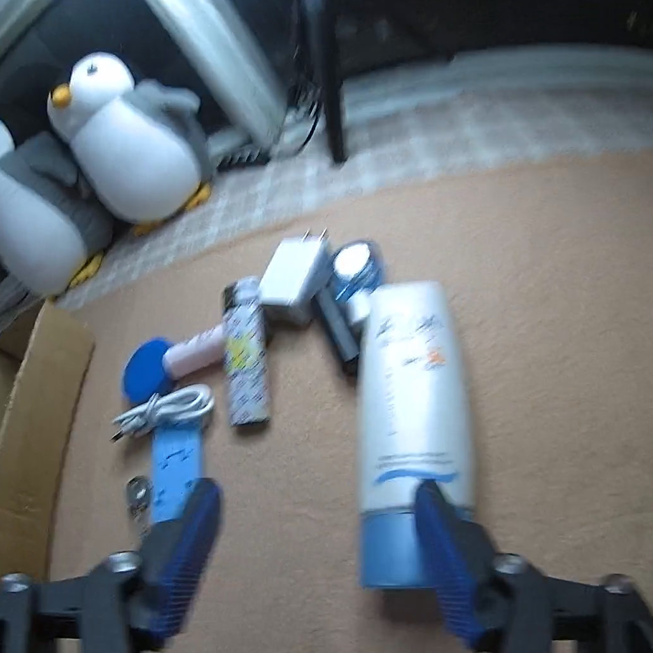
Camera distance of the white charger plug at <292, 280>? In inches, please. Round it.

9

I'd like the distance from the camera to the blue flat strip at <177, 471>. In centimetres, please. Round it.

22

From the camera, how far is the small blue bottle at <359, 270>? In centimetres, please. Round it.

21

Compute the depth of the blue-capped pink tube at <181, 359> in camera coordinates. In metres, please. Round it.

0.24

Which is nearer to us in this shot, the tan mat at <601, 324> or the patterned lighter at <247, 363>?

tan mat

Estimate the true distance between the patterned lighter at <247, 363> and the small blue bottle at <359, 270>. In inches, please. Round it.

3

